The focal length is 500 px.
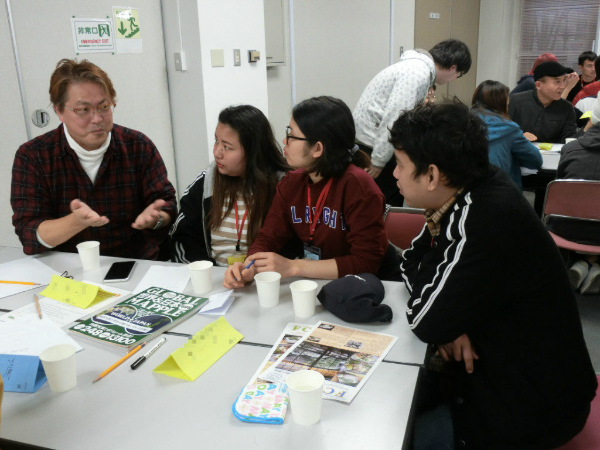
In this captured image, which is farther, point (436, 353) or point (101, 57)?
point (101, 57)

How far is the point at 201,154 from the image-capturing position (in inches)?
143

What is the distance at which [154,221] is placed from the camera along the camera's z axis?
2.07 metres

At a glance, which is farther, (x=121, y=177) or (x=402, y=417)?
(x=121, y=177)

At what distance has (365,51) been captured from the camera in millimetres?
5414

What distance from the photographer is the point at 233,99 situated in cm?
372

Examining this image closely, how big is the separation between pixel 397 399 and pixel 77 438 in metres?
0.63

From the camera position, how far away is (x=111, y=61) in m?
3.28

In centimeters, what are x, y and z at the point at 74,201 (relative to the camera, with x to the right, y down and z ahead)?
(-80, -8, 179)

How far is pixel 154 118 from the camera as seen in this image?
3.59 metres

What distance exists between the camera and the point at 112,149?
2129 mm

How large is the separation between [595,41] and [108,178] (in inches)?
279

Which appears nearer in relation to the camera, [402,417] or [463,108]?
[402,417]

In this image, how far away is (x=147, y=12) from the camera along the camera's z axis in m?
3.41

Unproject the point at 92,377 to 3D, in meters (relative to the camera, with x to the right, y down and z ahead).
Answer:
(-0.47, 0.35, 1.15)

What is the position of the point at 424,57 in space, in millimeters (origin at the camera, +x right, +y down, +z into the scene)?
(744, -1002, 3006)

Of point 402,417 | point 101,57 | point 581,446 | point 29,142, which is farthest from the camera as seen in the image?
point 101,57

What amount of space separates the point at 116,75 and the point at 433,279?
9.17ft

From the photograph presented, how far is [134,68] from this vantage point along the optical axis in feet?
11.1

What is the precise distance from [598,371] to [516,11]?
6387 mm

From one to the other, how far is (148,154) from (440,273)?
1.48 metres

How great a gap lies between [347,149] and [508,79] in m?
6.59

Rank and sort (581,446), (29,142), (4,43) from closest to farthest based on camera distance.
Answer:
(581,446), (29,142), (4,43)
